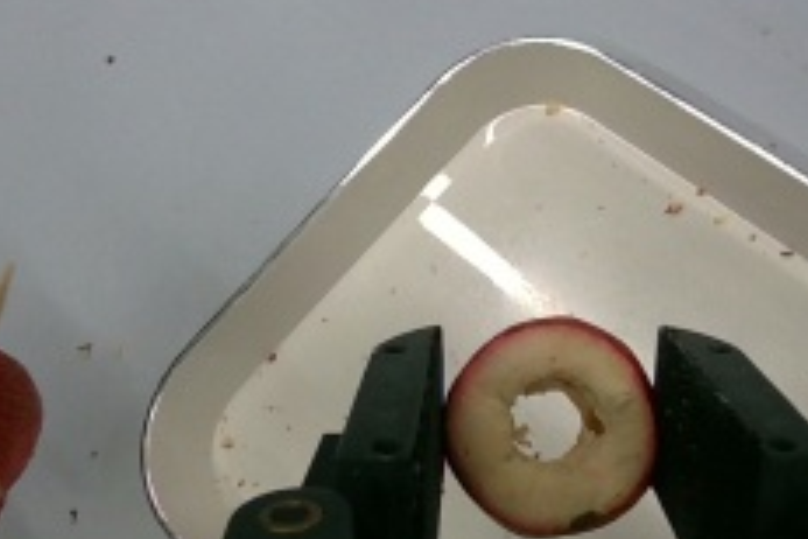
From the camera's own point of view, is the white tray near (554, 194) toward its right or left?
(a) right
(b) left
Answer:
(a)
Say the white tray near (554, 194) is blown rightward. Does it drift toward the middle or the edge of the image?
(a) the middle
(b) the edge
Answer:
(b)
